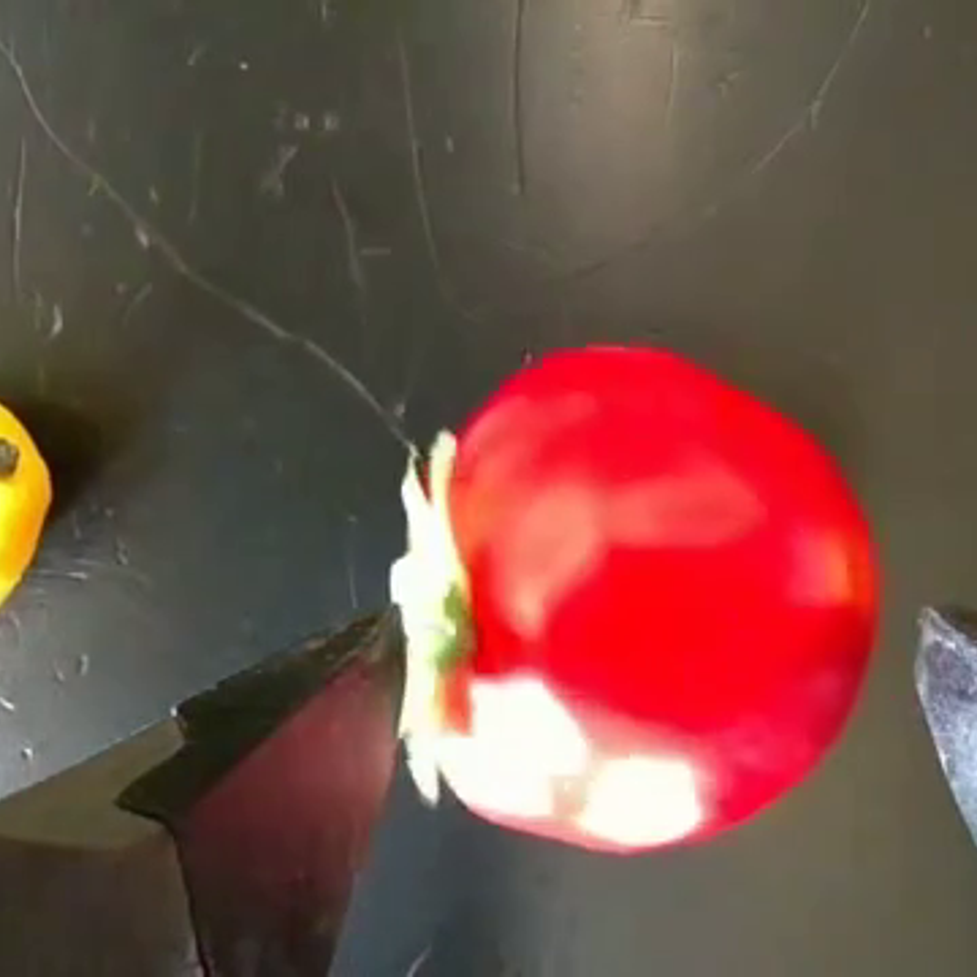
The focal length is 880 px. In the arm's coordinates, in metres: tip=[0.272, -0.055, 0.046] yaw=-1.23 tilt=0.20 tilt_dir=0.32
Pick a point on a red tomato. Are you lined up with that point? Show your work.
Red tomato: pixel (641, 598)
Going straight down, the gripper lands at: (673, 648)
Gap right in the picture ≈ -0.005 m
Gap up in the picture ≈ 0.007 m
Picture right, in the arm's axes = (cos(yaw), sin(yaw)) = (cos(-1.23), sin(-1.23)) = (0.334, -0.942)
Picture up, in the arm's axes = (-sin(yaw), cos(yaw)) = (0.942, 0.334)
Move = gap right × picture right + gap up × picture up = -0.005 × (0.334, -0.942) + 0.007 × (0.942, 0.334) = (0.005, 0.007) m
Goal = tip + move = (0.272, -0.055) + (0.005, 0.007) = (0.277, -0.048) m
Length of the move = √(0.005² + 0.007²) = 0.009 m
Lined up (within 0.02 m)? 0.009 < 0.02, so yes
